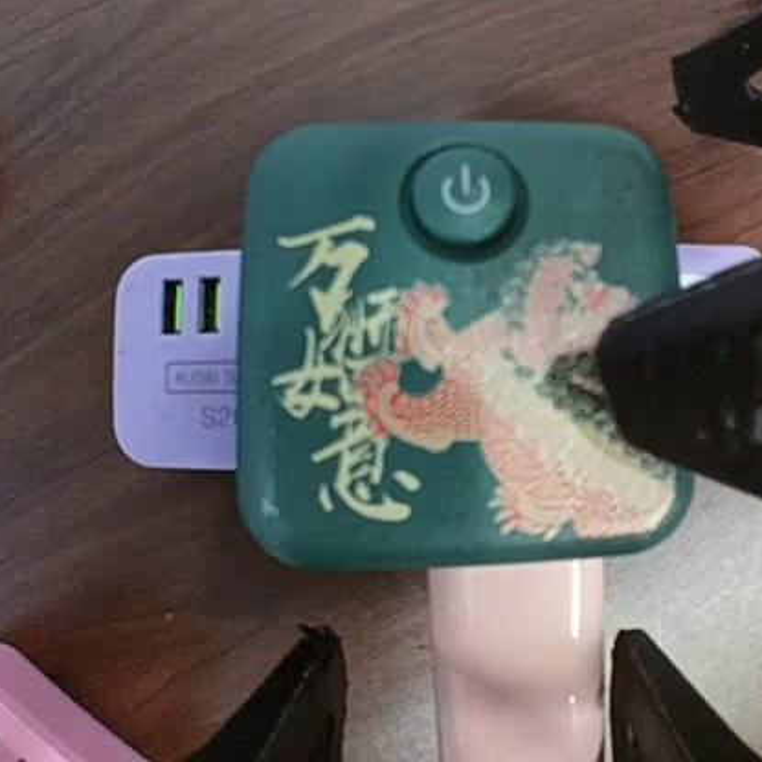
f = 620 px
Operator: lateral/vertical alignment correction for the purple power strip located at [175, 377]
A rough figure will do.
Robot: left by 67 mm / up by 27 mm
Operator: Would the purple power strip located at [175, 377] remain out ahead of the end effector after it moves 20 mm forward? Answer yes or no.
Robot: yes
